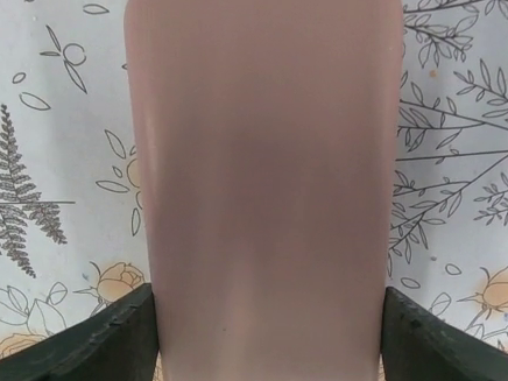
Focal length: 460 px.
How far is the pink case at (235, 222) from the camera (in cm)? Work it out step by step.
True size ≈ 6.8 cm
Endpoints: (145, 222), (389, 222)
Size in pixels = 389 - 145 = 244 px
Depth = focal length * true size / size in pixels = 460 * 6.8 / 244 = 12.8 cm
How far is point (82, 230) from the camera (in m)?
0.160
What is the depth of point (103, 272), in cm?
16.6
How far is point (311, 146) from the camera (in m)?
0.117
